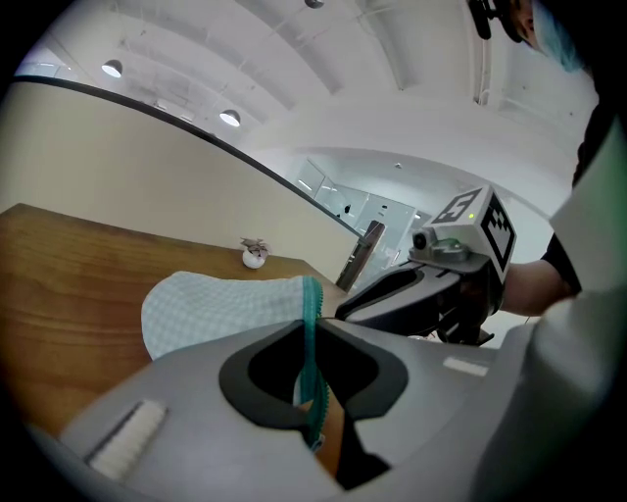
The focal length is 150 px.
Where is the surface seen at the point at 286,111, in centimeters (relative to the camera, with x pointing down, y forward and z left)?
(-371.1, 312.9, 64.6)

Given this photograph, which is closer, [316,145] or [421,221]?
[316,145]

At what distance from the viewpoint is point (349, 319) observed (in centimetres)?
10.5

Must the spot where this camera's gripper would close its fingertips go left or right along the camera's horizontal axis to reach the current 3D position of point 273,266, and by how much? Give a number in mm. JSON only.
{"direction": "left", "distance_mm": 129}

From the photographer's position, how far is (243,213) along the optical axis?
0.42 meters

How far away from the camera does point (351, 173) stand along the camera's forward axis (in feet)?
12.86

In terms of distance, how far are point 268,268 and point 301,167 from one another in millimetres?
3784

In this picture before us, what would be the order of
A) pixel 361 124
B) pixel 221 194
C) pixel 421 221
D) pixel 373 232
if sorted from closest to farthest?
1. pixel 221 194
2. pixel 373 232
3. pixel 361 124
4. pixel 421 221

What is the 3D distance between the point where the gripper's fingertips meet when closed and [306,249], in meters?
0.60

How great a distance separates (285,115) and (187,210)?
4.57 meters

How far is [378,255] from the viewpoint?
3.46 m

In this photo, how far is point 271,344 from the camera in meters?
0.07

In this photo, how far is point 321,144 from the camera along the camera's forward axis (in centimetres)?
236.2

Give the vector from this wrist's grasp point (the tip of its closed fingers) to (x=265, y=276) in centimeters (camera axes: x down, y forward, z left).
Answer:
(2.4, 28.0, 13.0)

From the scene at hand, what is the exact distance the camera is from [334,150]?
91.18 inches

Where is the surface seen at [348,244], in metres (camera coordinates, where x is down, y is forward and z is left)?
(-0.021, 1.025, -0.269)

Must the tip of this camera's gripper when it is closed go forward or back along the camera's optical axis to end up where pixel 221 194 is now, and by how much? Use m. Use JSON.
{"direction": "forward", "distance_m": 0.237}

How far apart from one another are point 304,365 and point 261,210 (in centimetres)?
44.4

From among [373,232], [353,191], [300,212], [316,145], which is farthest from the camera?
[353,191]

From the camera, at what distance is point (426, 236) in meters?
0.13

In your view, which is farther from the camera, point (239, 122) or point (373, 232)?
point (239, 122)

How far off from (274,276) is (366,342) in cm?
36.5

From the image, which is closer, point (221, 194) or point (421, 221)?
point (221, 194)

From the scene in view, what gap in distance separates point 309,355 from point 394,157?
2.35 metres

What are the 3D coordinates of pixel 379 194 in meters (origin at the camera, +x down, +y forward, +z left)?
(-1.376, 3.493, -1.793)

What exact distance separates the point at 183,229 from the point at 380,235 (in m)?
1.76

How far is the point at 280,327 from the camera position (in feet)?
0.30
